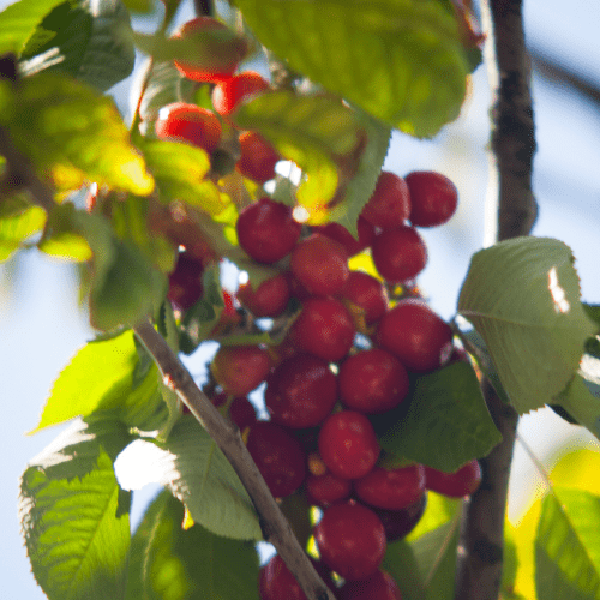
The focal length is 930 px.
<question>What's the additional depth of the cherry @ (351, 540) compared with the spot at pixel (126, 261) in mm?</question>
<answer>The cherry @ (351, 540) is 98 millimetres farther back.</answer>
<question>please estimate depth for the green leaf @ (528, 316)
Use mm.</question>
<answer>I'd say 223 millimetres.</answer>
<question>I want to know how far the spot at pixel (347, 424) is from the camera. Use mm.</question>
<answer>246 millimetres.</answer>
<question>Which is closest to the camera between the spot at pixel (328, 486) and the spot at pixel (489, 9)?</question>
<answer>That's the spot at pixel (328, 486).</answer>
<question>Between the green leaf @ (528, 316) and the cherry @ (351, 540), how far is it in mm?</question>
<answer>About 75 millimetres apart.</answer>
